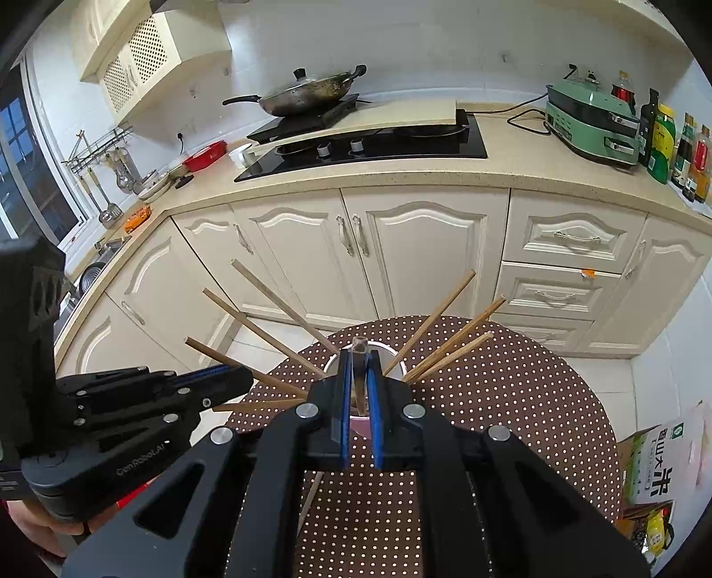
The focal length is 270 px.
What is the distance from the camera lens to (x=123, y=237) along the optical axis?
846mm

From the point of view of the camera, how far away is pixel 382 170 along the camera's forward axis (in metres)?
0.565

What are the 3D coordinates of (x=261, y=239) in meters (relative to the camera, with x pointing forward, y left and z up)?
(0.877, 0.310, 0.170)

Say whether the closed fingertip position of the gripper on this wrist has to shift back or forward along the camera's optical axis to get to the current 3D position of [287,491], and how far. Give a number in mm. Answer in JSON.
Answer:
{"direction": "back", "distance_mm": 81}

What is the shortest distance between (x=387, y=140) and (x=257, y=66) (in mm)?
789

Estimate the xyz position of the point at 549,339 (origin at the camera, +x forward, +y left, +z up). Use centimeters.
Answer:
(79.9, -70.6, -17.7)

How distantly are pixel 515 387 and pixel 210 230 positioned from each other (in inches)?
40.98

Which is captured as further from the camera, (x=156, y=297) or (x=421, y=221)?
(x=156, y=297)

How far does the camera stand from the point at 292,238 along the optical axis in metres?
0.823

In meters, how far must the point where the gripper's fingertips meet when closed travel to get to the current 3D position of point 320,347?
0.277

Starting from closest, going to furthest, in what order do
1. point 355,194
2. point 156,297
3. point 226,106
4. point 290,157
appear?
point 355,194
point 290,157
point 156,297
point 226,106

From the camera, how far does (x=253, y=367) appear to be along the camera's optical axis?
1223 mm

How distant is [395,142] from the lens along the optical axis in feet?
2.134

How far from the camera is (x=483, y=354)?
332 millimetres

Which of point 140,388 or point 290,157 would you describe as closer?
point 140,388

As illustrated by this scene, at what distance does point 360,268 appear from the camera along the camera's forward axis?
2.757 ft

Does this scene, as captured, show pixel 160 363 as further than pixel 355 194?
Yes

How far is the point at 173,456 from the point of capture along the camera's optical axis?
0.073 metres

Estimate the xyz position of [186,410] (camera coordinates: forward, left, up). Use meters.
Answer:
(0.100, 0.077, -0.055)

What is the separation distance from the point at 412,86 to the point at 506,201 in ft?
2.139

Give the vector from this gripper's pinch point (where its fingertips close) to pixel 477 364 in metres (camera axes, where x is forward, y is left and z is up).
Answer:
(0.196, -0.159, -0.061)

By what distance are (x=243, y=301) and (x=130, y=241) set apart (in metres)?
0.639

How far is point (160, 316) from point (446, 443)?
1214mm

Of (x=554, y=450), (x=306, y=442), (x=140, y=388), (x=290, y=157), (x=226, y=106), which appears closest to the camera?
(x=306, y=442)

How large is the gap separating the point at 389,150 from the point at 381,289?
43.4 centimetres

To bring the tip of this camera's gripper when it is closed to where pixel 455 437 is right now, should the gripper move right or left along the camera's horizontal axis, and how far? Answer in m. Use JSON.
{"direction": "right", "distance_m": 0.027}

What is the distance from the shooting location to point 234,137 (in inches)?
46.96
